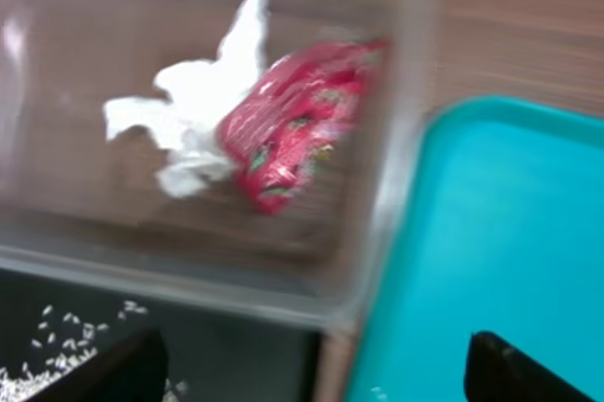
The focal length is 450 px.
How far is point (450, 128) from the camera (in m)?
0.28
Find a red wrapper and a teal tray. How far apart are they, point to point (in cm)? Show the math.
Red wrapper: pixel (292, 117), depth ≈ 23.3 cm
Teal tray: pixel (576, 248), depth ≈ 28.5 cm
Gap across the image ≈ 19.2 cm
Depth gap = 28.5 - 23.3 = 5.2 cm
Straight-line distance = √(gap across the image² + depth gap²) = √(19.2² + 5.2²) = 19.9 cm
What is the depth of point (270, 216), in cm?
29.5
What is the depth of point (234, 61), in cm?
25.4
